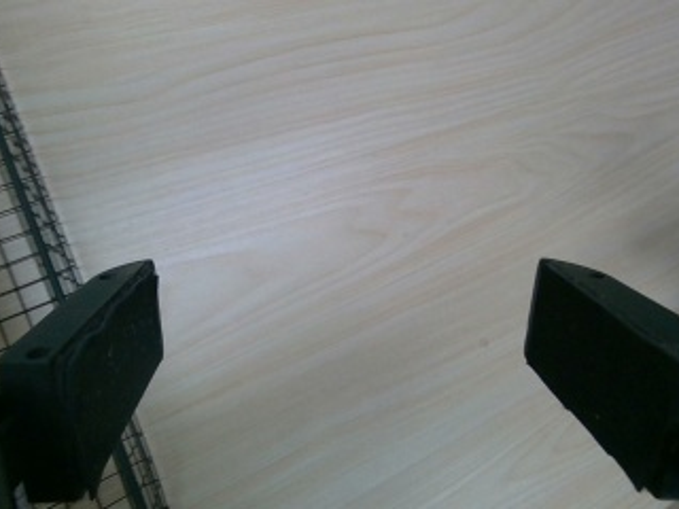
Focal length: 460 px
<question>Checking: how far is pixel [508, 138] from my camera right now in inches? No need to be exact.</question>
<answer>13 inches</answer>
<question>From the camera's point of view, which is nearer: pixel [336, 423] or pixel [11, 365]?</question>
<answer>pixel [11, 365]</answer>
<question>Depth difference? pixel [533, 162] vs. pixel [283, 395]. Use inches. No need to be exact.</question>
<answer>4 inches</answer>
<question>Please tell me the depth of pixel [391, 452] as seen from the camera. Use inches. No need to be exact.</question>
<answer>10 inches</answer>
